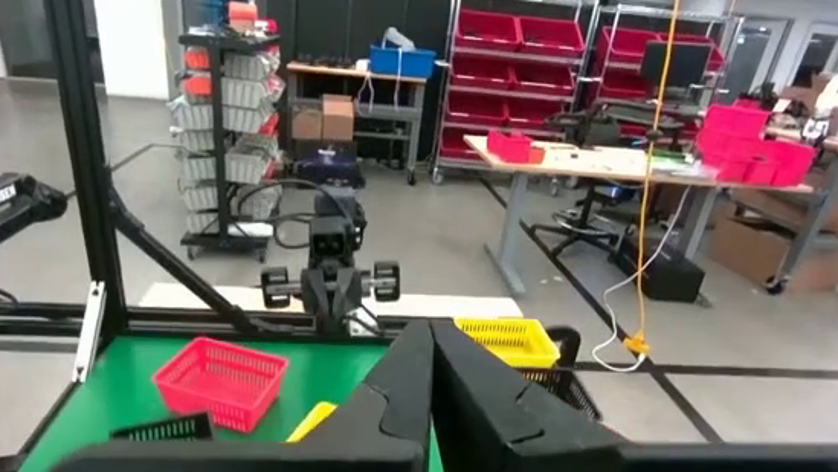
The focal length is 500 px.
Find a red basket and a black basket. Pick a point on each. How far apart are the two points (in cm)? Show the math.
Red basket: pixel (219, 379), depth ≈ 71.9 cm
Black basket: pixel (185, 428), depth ≈ 58.5 cm
Offset across the image ≈ 2.5 cm
Depth offset = 71.9 - 58.5 = 13.4 cm
Distance = sqrt(offset across the image^2 + depth offset^2) = sqrt(2.5^2 + 13.4^2) = 13.6 cm
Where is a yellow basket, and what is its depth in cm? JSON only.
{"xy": [515, 338], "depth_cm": 84.0}
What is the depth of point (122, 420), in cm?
63.3
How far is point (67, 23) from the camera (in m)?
0.630
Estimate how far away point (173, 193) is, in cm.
357.0
